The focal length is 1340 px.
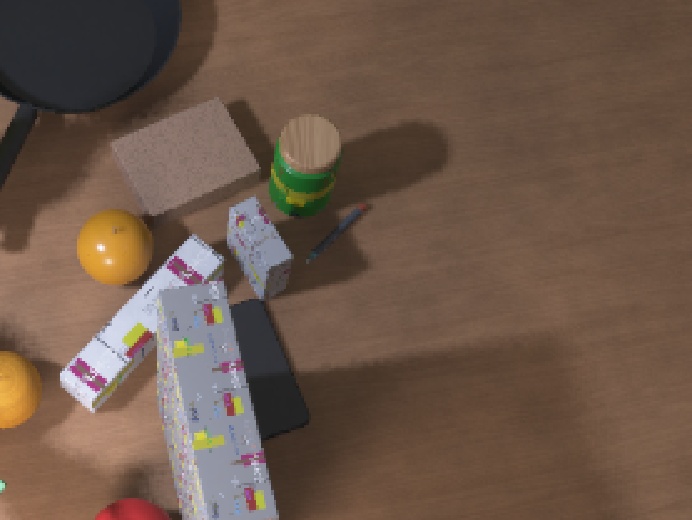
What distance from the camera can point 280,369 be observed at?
1.32 m

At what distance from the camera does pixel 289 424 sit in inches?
50.97

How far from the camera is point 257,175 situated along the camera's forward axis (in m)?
1.39

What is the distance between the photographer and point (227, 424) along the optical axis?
39.90 inches

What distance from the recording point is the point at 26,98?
1.40 metres

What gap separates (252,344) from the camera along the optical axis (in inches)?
52.06

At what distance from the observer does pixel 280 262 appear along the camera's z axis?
1.28 metres

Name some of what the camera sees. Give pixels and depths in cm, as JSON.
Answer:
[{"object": "box", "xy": [257, 247], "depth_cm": 128.1}, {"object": "jar", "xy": [304, 165], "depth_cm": 129.2}]

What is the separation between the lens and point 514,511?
129.9 centimetres
